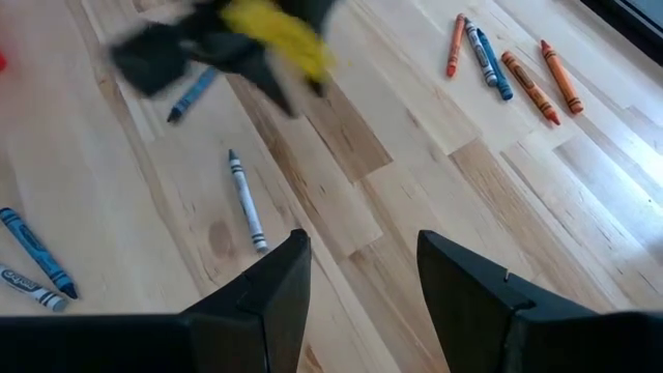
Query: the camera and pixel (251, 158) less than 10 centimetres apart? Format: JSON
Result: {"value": false}
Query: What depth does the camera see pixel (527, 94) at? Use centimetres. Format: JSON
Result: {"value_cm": 32.9}
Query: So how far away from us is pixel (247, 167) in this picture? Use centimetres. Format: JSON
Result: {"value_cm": 27.8}
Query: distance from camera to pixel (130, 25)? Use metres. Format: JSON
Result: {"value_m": 0.331}
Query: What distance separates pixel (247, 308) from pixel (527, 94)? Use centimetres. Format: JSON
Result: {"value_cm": 35.6}
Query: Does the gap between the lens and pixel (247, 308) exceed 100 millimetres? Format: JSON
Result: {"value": false}
